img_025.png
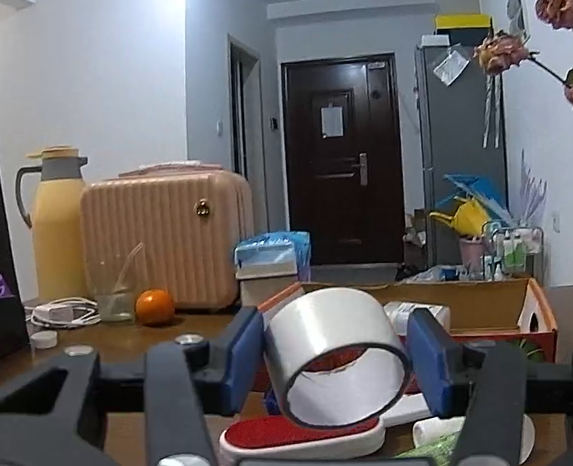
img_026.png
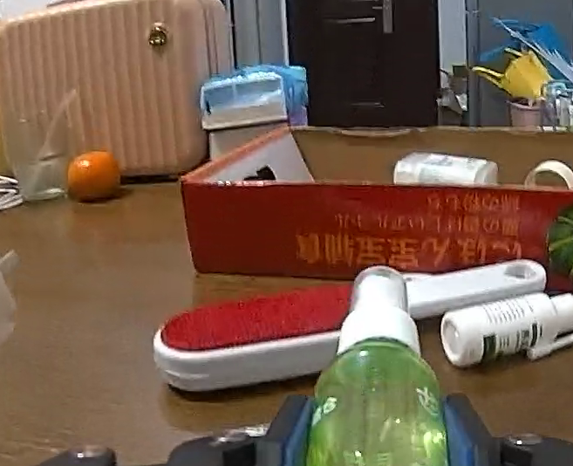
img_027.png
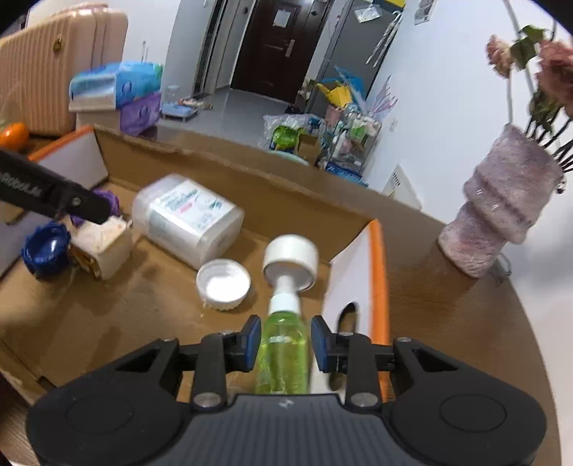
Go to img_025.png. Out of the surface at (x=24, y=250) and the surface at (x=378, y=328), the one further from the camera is the surface at (x=24, y=250).
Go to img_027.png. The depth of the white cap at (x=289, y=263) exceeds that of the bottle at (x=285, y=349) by 0.05 m.
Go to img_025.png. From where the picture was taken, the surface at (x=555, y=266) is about 1.95 m away.
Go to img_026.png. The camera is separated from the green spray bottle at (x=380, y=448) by 0.11 m.
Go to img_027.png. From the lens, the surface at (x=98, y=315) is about 0.16 m away.
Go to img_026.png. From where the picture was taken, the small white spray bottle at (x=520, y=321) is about 0.32 m away.
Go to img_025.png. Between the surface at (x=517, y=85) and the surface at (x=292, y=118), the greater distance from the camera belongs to the surface at (x=292, y=118).
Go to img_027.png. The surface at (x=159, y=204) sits 0.19 m from the camera.
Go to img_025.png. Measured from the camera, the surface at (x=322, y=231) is 5.18 m away.
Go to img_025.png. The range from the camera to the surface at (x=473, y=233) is 2.72 m.
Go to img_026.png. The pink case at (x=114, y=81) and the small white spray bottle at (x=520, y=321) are 0.60 m apart.
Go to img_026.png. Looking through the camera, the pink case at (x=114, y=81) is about 0.76 m away.
